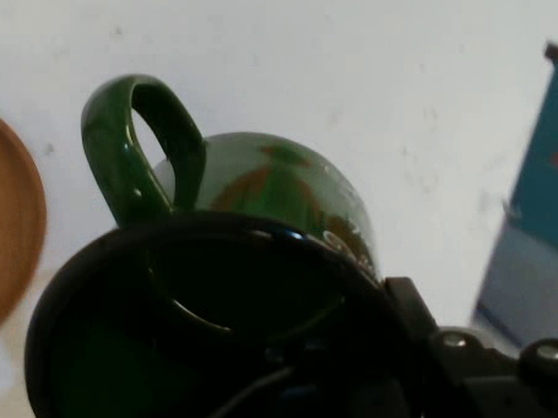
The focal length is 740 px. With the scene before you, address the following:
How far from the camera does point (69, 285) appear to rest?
5.80 inches

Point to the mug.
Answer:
(277, 193)

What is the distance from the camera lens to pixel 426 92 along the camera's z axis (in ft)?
1.440

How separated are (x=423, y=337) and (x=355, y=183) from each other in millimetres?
255

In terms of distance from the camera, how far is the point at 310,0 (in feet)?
1.473

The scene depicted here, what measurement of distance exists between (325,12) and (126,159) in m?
0.324

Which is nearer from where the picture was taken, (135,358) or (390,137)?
(135,358)

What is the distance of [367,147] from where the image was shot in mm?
412

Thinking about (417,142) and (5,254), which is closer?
(5,254)

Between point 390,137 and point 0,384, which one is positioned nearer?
point 0,384

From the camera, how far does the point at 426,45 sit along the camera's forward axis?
45.4 cm

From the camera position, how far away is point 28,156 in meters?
0.361

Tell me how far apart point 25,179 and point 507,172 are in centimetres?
26.2

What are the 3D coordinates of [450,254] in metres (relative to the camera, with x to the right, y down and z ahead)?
(0.090, 0.024, 0.396)

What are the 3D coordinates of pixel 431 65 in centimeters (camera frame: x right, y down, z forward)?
(9.1, -8.6, 44.8)

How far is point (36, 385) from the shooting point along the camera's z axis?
15.9cm

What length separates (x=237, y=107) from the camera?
0.404 m

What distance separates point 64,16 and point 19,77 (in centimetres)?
4.7
